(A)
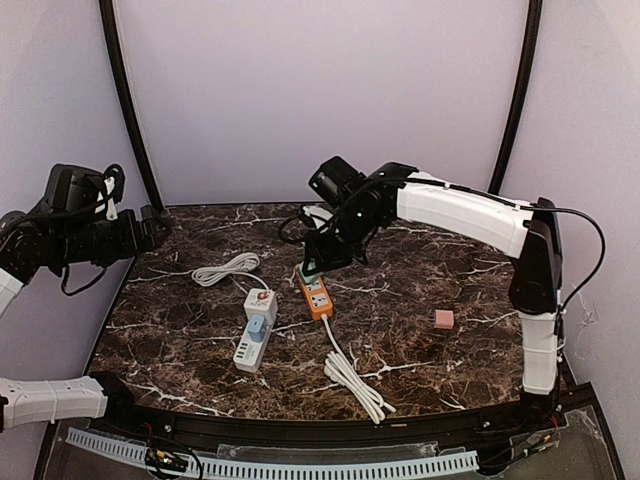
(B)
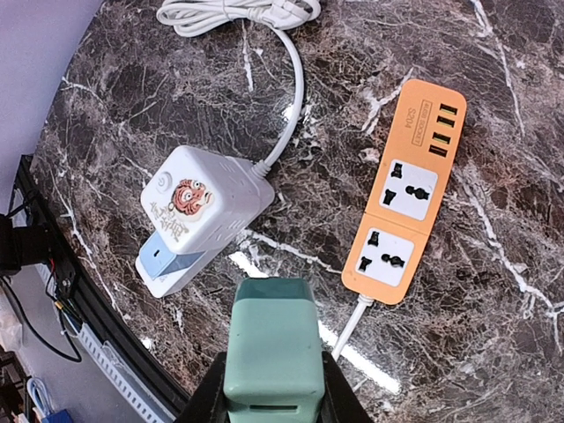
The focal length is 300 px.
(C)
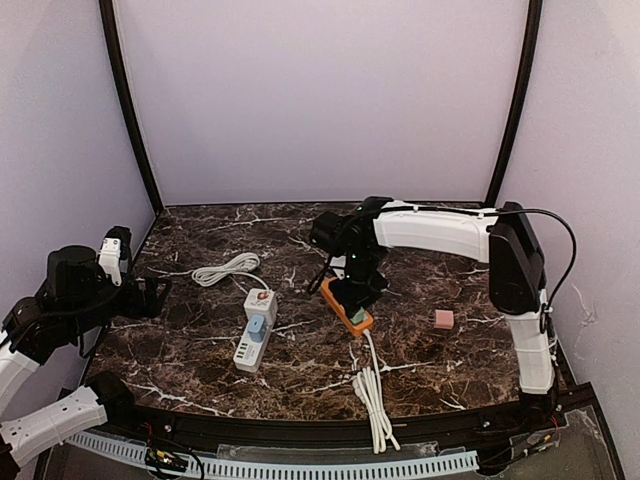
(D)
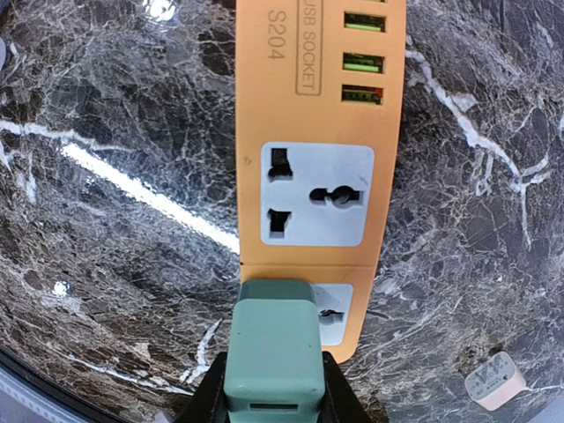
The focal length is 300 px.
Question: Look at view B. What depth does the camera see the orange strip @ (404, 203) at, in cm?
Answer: Roughly 19.2 centimetres

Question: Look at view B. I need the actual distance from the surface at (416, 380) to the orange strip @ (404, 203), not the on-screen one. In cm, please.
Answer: Roughly 15.9 centimetres

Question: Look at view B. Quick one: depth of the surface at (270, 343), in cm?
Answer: Roughly 7.6 centimetres

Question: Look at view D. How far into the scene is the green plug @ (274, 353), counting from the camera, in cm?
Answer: Roughly 7.3 centimetres

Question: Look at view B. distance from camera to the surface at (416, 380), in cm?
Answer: Roughly 21.7 centimetres

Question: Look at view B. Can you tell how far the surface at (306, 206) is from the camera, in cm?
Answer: Roughly 25.0 centimetres

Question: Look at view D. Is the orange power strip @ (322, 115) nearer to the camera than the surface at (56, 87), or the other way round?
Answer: The orange power strip @ (322, 115)

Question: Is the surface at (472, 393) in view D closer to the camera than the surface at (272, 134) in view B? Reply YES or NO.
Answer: YES

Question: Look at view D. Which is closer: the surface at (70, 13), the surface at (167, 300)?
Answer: The surface at (70, 13)

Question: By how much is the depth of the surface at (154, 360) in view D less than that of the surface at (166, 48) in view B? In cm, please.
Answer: 13.3 centimetres

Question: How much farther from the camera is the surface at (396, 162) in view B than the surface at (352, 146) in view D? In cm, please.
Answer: 10.8 centimetres

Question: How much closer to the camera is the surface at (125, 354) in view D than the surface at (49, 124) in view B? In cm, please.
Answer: 24.2 centimetres

